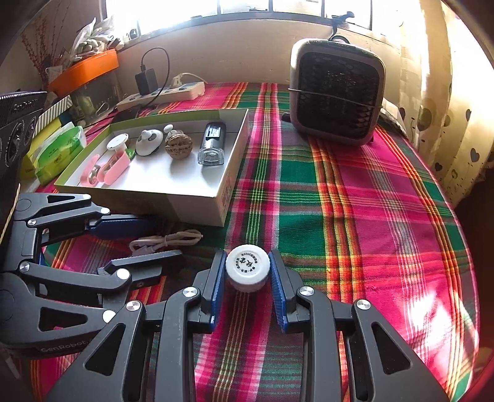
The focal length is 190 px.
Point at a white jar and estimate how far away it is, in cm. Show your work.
Position in the image: (247, 268)
Endpoints: (244, 292), (250, 244)
Size in pixels = √((250 - 244)² + (292 - 244)²) = 48 px
True size ≈ 2.9 cm
Depth = focal length · true size / size in pixels = 190 · 2.9 / 48 = 11.5 cm
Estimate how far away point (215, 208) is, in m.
0.13
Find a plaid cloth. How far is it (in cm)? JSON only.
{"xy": [355, 197], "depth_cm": 16.2}
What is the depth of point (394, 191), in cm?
16.5
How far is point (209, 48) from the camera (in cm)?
39.0
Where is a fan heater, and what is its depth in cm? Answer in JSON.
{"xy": [337, 92], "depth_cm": 16.9}
